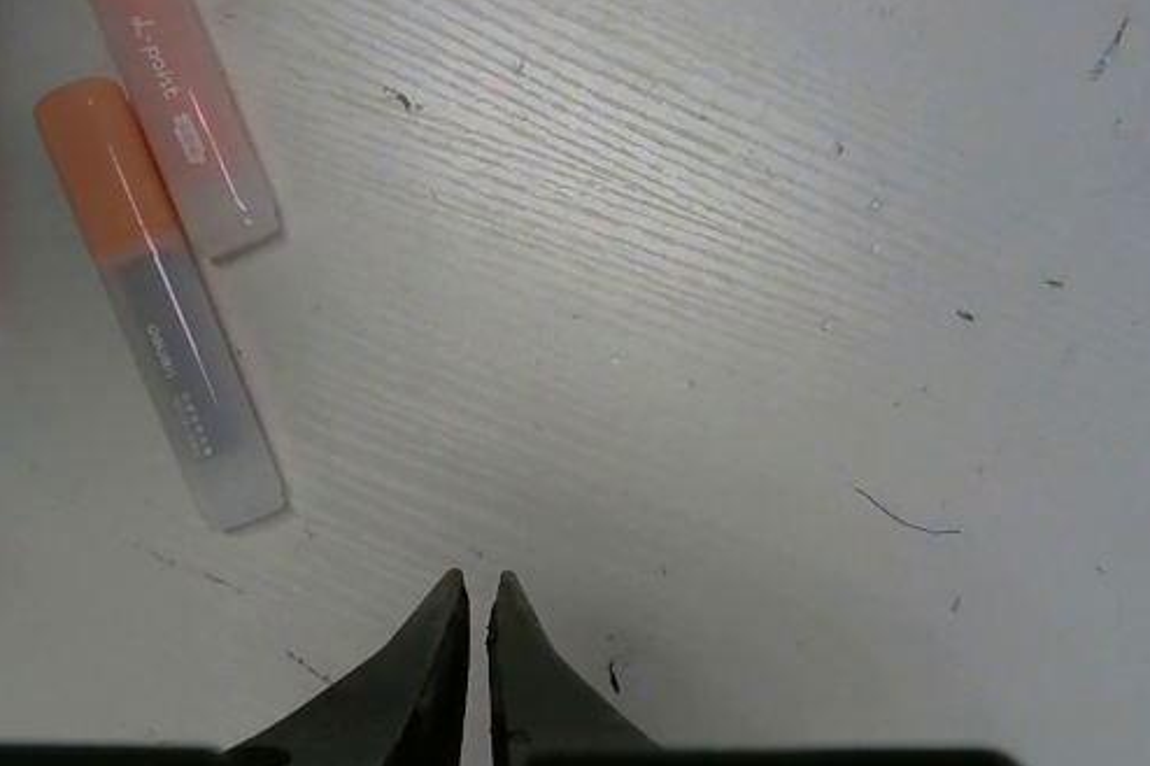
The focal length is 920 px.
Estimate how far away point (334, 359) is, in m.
0.243
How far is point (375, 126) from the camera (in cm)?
23.3
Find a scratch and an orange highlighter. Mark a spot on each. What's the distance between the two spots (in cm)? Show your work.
Scratch: pixel (867, 494), depth ≈ 23.4 cm
Orange highlighter: pixel (157, 36), depth ≈ 22.3 cm
Offset across the image ≈ 21.2 cm
Depth offset = 23.4 - 22.3 = 1.1 cm
Distance = √(offset across the image² + depth offset²) = √(21.2² + 1.1²) = 21.2 cm
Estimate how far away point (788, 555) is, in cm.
23.8
